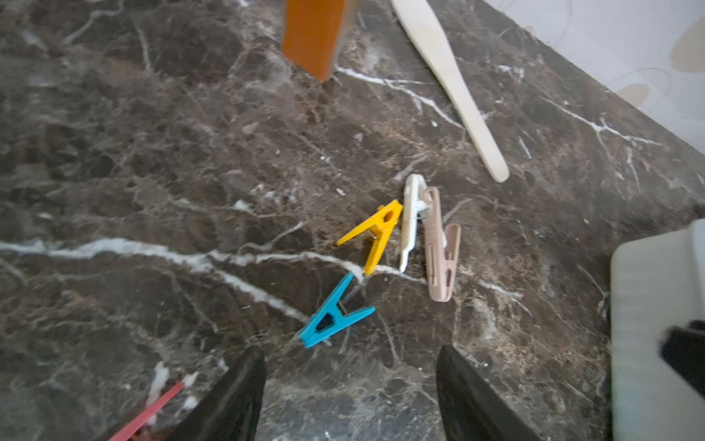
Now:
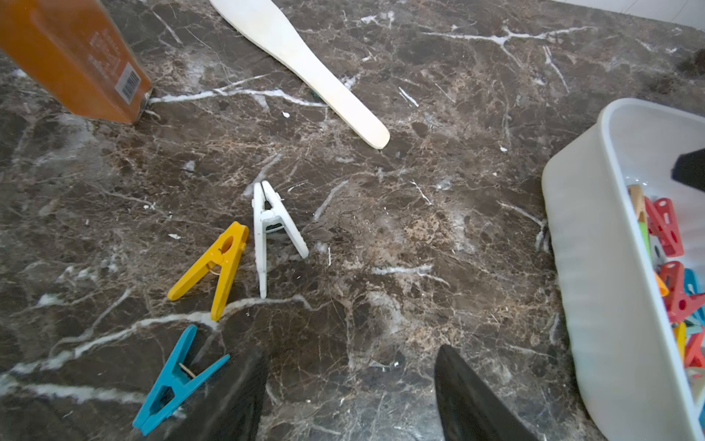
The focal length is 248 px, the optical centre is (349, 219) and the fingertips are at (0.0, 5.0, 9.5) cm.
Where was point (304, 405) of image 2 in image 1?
[417, 371]
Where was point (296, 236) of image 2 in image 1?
[440, 232]
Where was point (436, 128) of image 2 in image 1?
[540, 182]
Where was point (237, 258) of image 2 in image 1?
[391, 230]
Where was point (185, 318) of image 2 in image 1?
[340, 263]
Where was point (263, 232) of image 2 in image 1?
[415, 218]
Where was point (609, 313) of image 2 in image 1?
[663, 383]
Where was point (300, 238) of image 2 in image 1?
[442, 235]
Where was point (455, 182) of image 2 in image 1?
[548, 234]
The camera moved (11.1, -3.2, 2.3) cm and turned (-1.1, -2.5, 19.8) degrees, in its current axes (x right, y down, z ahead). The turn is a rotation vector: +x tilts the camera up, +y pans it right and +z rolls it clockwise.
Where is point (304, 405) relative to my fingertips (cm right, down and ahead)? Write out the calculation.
Same point in image 1: (417, 371)
Lens distortion: small
Corrected for the turn = (417, 371) rotated by (1.1, 2.5, -19.8) degrees = (475, 333)
Parallax in x = 475 - 304 = 171 px
Pixels from centre = 475 - 349 = 126 px
Depth = (focal length × move right - pixels from centre × move ahead) / parallax = (248 × 11.1 - 126 × 2.3) / 171 = (2752.8 - 289.8) / 171 = 2463 / 171 = 14.4 cm
Right of the camera ≈ -2.6 cm
Down from the camera ≈ 10.2 cm
Offset = (right, down, depth) - fingertips = (-2.6, 10.2, 14.4) - (0.0, 5.0, 9.5) = (-2.6, 5.2, 4.9) cm
Is that point where the fingertips would close? no
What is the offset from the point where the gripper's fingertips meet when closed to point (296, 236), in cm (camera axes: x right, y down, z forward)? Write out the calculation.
Same point in image 1: (440, 232)
Lens distortion: small
Corrected for the turn = (440, 232) rotated by (1.1, 2.5, -19.8) degrees = (450, 193)
Parallax in x = 450 - 296 = 154 px
Pixels from centre = 450 - 349 = 101 px
Depth = (focal length × move right - pixels from centre × move ahead) / parallax = (248 × 11.1 - 101 × 2.3) / 154 = (2752.8 - 232.3) / 154 = 2520.5 / 154 = 16.4 cm
Right of the camera = (x - centre x) × depth / focal length = (296 - 349) × 16.4 / 248 = -3.5 cm
Down from the camera = (y - centre y) × depth / focal length = (236 - 219) × 16.4 / 248 = 1.1 cm
Offset = (right, down, depth) - fingertips = (-3.5, 1.1, 16.4) - (0.0, 5.0, 9.5) = (-3.5, -3.9, 6.9) cm
Is that point where the fingertips would close? no
